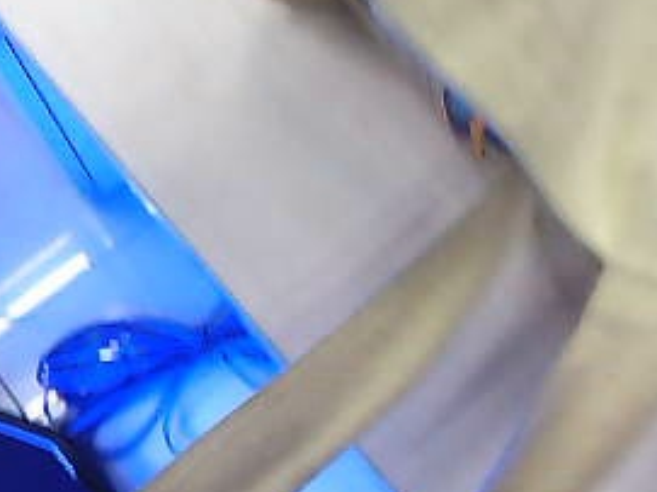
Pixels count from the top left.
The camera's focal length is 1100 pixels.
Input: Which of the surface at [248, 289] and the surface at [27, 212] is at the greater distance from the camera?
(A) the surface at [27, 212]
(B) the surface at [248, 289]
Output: (A)
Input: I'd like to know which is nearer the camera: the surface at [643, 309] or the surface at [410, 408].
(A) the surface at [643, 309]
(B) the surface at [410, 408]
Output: (A)
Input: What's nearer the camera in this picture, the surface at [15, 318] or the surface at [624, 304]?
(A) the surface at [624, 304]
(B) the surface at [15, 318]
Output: (A)
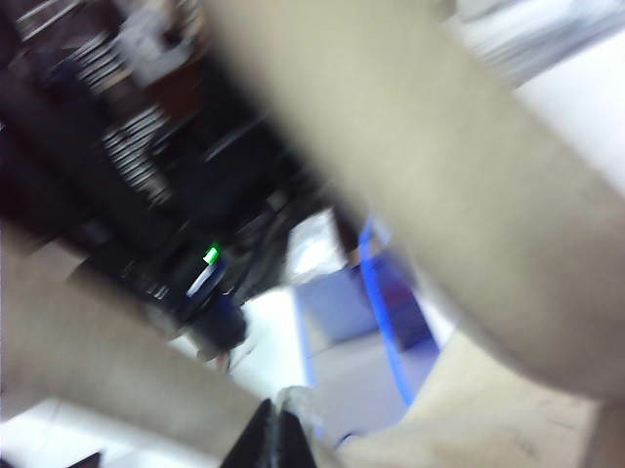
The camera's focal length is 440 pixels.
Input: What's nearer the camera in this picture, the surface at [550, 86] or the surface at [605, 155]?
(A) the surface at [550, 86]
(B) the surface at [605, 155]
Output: (B)
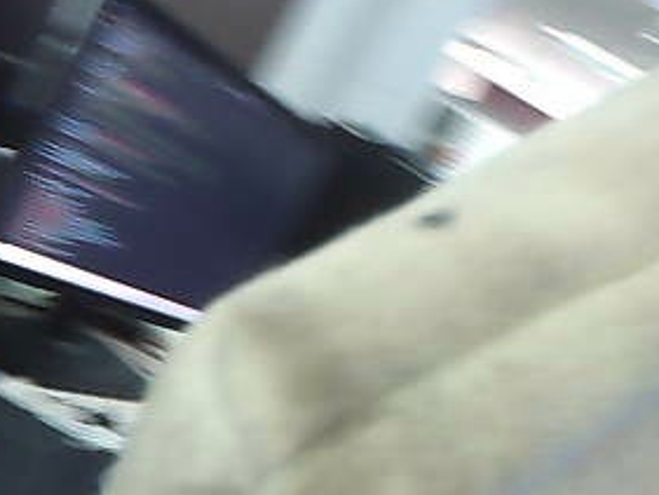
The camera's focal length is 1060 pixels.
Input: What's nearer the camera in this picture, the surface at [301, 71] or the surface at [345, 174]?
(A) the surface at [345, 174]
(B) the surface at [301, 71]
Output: (A)
